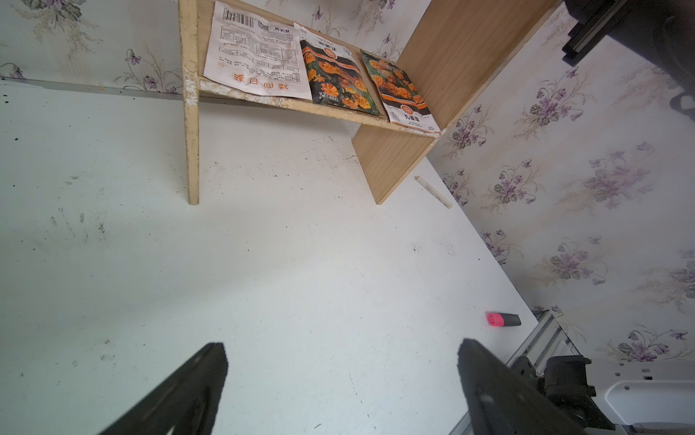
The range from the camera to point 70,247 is 301 millimetres.
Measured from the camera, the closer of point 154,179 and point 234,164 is point 154,179.
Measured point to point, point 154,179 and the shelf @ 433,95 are 493 millimetres apart.
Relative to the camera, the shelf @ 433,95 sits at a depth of 444 millimetres.
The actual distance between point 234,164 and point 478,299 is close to 607 millimetres.
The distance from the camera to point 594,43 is 218 millimetres.
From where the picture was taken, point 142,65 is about 454 millimetres away.
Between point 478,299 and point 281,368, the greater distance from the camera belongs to point 478,299.
